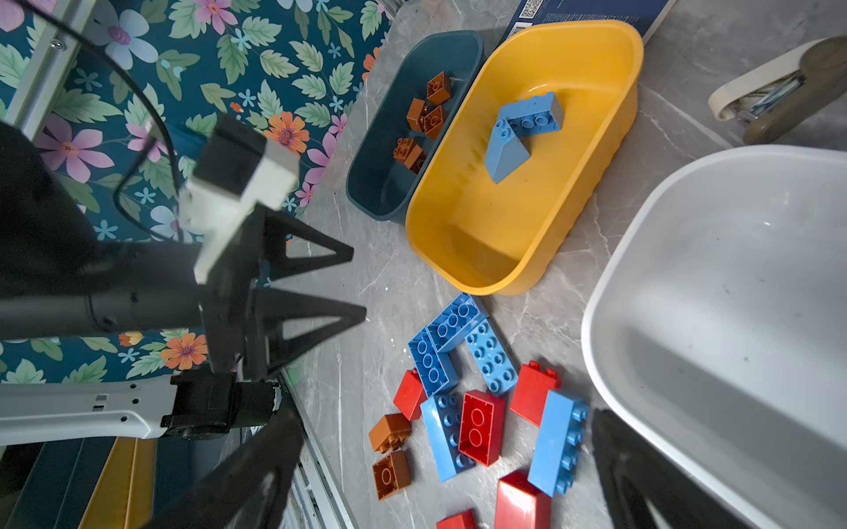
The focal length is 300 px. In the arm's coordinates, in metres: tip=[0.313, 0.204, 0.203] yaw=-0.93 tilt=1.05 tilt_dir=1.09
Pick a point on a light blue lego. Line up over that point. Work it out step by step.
Light blue lego: at (566, 410)
Spot straight below the gripper: (576, 417)
Offset right in the image ≈ -0.006 m
Offset up in the image ≈ 0.005 m
Image right, in the arm's axes = (cos(yaw), sin(yaw)) = (cos(-0.93), sin(-0.93)) = (0.598, -0.802)
Image up, in the arm's axes = (-sin(yaw), cos(yaw)) = (0.802, 0.598)
Move = offset right × image right + offset up × image up = -0.006 × (0.598, -0.802) + 0.005 × (0.802, 0.598) = (0.000, 0.008) m
Target = tip + move = (0.313, 0.204) + (0.000, 0.008) = (0.313, 0.212) m
Distance to move = √(0.000² + 0.008²) = 0.008 m
Lined up before moving (within 0.02 m)? 0.008 < 0.02, so yes
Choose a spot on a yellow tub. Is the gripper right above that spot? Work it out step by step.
Yellow tub: at (486, 230)
Spot straight below the gripper: (576, 417)
Offset right in the image ≈ -0.068 m
Offset up in the image ≈ 0.174 m
Image right, in the arm's axes = (cos(yaw), sin(yaw)) = (cos(-0.93), sin(-0.93)) = (0.598, -0.802)
Image up, in the arm's axes = (-sin(yaw), cos(yaw)) = (0.802, 0.598)
Move = offset right × image right + offset up × image up = -0.068 × (0.598, -0.802) + 0.174 × (0.802, 0.598) = (0.099, 0.159) m
Target = tip + move = (0.313, 0.204) + (0.099, 0.159) = (0.412, 0.363) m
Distance to move = √(0.099² + 0.159²) = 0.187 m
Lined up (within 0.02 m)? 0.187 ≥ 0.02, so no
